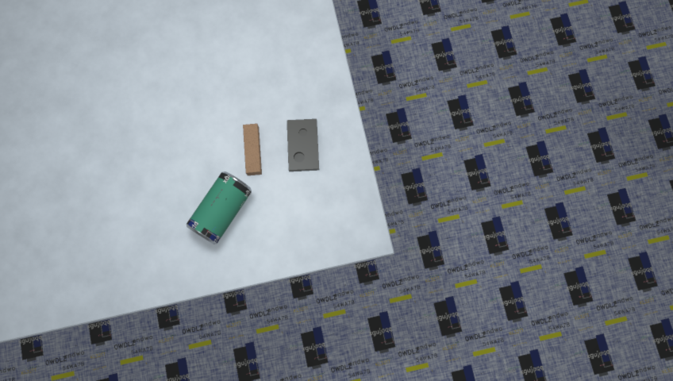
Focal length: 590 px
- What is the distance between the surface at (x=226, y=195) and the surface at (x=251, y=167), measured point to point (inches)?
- About 3.3 inches
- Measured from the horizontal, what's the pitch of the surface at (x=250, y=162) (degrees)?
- About 0°
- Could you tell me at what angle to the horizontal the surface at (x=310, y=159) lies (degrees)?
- About 0°
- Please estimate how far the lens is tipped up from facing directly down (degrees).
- About 12°
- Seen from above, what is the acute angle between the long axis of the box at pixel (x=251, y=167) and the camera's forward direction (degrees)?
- About 5°
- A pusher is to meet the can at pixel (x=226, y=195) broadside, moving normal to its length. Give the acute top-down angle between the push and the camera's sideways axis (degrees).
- About 32°
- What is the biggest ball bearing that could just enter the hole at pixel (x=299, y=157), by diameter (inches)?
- About 0.8 inches
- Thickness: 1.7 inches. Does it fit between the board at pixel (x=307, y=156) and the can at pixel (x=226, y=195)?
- Yes
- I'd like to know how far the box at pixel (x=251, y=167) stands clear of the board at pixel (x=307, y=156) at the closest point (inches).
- About 2.0 inches
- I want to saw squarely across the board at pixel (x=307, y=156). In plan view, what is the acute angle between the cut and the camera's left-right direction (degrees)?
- About 3°
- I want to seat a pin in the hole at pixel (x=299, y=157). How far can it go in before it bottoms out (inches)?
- About 0.3 inches
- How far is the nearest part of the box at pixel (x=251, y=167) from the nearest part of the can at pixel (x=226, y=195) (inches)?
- About 0.8 inches
